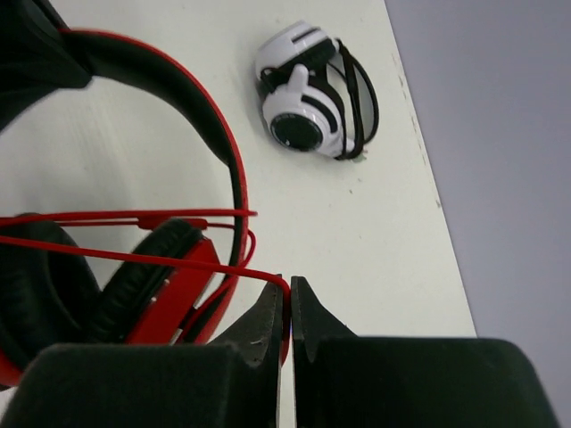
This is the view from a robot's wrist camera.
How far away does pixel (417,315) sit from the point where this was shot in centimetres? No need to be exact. 59 cm
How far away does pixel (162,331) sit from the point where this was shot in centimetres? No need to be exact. 18 cm
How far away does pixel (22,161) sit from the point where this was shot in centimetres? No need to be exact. 32 cm
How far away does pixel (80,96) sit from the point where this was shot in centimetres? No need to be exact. 34 cm
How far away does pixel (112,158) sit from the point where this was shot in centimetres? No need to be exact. 36 cm
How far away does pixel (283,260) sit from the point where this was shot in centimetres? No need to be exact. 46 cm
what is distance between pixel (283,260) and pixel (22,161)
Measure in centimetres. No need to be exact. 29 cm
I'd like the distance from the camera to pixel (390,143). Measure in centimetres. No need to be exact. 58 cm
